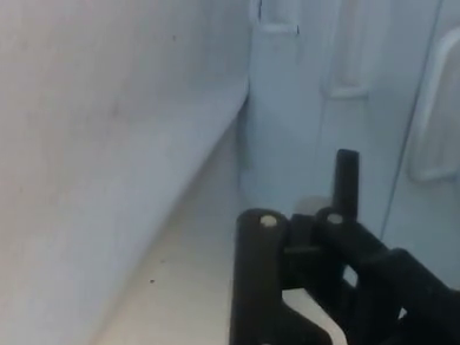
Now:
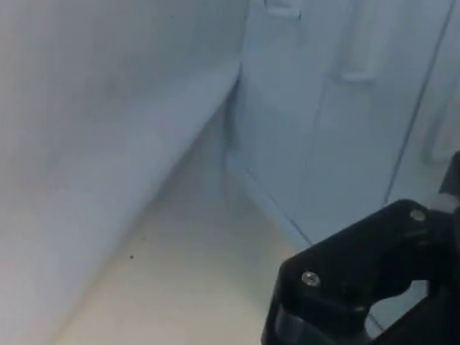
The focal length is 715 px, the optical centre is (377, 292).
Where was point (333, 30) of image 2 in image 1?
[328, 43]
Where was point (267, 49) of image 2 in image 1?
[270, 66]
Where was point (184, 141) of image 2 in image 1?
[193, 163]
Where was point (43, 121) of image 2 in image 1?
[48, 149]
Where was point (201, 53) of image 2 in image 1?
[206, 74]
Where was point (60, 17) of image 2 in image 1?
[57, 44]
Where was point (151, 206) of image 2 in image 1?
[167, 230]
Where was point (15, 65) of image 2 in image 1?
[15, 95]
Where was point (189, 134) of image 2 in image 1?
[198, 156]
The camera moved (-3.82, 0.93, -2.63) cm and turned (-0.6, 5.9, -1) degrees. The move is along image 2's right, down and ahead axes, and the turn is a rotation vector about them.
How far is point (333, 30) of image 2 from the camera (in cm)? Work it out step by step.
Same point in image 1: (328, 43)
Lens distortion: small
Without the rotation = (328, 43) rotated by (0.6, -5.9, 1) degrees = (257, 30)
Disparity in x = 257 − 333 = -76 px
Pixels from centre = 257 − 377 = -120 px
Depth = (focal length × move right − pixels from centre × move ahead) / disparity = (715 × (-3.82) − (-120) × (-2.63)) / (-76) = (-2731.3 − 315.6) / (-76) = -3046.9 / (-76) = 40.1 cm
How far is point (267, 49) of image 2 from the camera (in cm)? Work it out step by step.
Same point in image 1: (270, 66)
Lens distortion: small
Without the rotation = (270, 66) rotated by (0.6, -5.9, 1) degrees = (197, 50)
Disparity in x = 197 − 267 = -70 px
Pixels from centre = 197 − 377 = -180 px
Depth = (focal length × move right − pixels from centre × move ahead) / disparity = (715 × (-3.82) − (-180) × (-2.63)) / (-70) = (-2731.3 − 473.4) / (-70) = -3204.7 / (-70) = 45.8 cm
